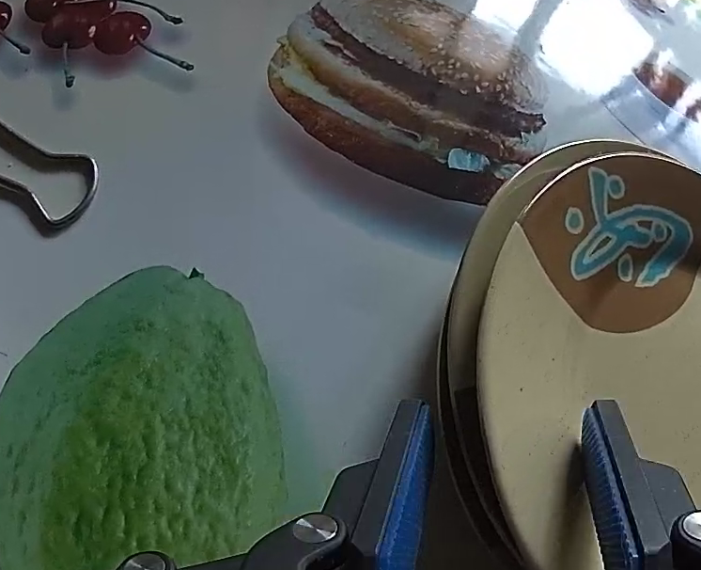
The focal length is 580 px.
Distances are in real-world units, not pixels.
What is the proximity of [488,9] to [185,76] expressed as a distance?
4.69 inches

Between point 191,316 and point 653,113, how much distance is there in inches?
7.65

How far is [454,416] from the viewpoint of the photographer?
0.117m

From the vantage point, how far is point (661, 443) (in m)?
0.127

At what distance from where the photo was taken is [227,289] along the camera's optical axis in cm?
14.2

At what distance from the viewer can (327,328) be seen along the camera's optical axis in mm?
144

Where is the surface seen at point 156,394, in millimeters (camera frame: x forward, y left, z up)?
(129, 46, -25)

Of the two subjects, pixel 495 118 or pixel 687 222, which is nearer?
pixel 687 222

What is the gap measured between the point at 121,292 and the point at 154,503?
49mm

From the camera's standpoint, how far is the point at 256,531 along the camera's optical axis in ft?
0.404

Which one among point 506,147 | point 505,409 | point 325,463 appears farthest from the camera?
point 506,147

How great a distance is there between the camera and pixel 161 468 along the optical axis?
0.404 ft

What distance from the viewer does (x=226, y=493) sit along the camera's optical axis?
12.5cm

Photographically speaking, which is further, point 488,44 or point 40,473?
point 488,44

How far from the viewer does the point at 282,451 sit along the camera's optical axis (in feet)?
0.431

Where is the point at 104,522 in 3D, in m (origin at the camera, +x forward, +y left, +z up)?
(0.116, 0.059, -0.052)

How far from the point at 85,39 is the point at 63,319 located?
8.6cm

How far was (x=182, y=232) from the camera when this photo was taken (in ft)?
0.472

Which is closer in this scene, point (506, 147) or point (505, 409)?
point (505, 409)

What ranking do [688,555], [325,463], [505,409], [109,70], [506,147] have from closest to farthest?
[688,555]
[505,409]
[325,463]
[109,70]
[506,147]

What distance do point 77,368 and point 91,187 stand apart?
4.6cm

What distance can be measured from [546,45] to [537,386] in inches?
5.87

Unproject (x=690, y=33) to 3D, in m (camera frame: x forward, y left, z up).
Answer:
(0.244, -0.171, 0.135)
